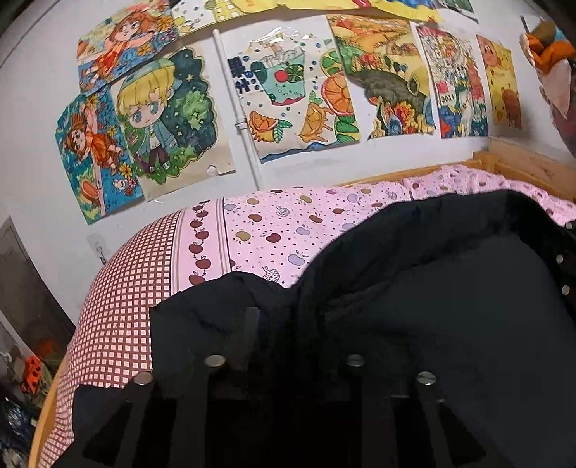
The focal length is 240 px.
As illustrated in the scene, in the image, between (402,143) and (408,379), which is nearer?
(408,379)

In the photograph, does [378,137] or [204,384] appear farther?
[378,137]

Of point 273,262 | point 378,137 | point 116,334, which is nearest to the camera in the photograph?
point 116,334

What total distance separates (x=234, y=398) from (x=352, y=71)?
643 mm

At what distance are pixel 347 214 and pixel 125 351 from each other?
349mm

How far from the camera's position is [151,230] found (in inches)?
12.96

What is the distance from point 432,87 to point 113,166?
2.981 ft

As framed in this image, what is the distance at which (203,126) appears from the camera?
1.636 feet

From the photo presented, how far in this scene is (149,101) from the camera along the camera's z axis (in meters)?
0.44

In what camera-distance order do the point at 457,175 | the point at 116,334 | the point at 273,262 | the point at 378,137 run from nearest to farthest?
the point at 116,334 → the point at 273,262 → the point at 457,175 → the point at 378,137

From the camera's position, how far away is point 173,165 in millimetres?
524

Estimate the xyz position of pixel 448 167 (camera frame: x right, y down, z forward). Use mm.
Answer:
(411, -180, 497)

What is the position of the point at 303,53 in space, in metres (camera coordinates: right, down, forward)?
(0.039, -0.433, 0.450)

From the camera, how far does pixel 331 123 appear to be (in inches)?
21.04

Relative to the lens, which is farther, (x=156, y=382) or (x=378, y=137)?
(x=378, y=137)

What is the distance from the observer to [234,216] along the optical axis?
0.35 metres

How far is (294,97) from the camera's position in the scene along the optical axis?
0.50m

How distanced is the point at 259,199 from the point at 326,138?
10.92 inches

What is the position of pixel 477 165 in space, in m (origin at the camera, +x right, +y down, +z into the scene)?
(0.585, -0.228, 0.545)

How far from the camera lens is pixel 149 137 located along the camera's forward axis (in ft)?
1.58

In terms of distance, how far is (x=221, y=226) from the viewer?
330 millimetres

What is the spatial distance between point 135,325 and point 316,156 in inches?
20.43

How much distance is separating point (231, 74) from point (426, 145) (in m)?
0.55
